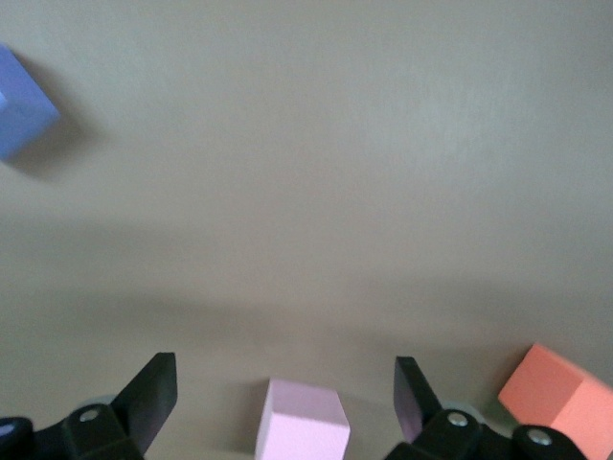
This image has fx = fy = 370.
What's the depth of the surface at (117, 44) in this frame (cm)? 27.0 cm
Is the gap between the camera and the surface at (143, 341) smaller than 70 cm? Yes
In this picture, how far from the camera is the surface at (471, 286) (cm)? 31.9 cm
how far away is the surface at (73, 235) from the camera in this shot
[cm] 29.2 cm
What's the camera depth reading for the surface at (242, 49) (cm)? 27.5 cm
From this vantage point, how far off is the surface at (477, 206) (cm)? 30.7 cm
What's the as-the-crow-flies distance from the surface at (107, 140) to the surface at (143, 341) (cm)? 16.5 cm
